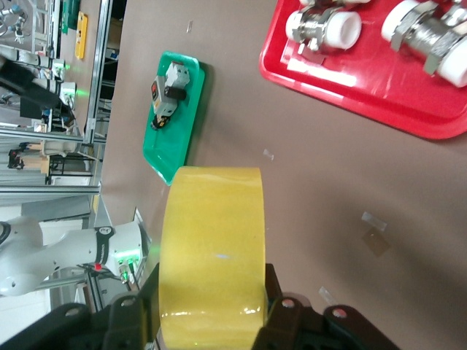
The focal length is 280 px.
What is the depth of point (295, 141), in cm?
45.2
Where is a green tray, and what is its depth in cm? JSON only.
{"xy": [166, 144], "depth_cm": 84.7}
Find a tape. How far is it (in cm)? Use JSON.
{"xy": [211, 273], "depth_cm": 12.6}
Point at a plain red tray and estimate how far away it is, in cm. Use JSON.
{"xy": [375, 82], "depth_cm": 34.9}
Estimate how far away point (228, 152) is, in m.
0.594
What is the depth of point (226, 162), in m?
0.601
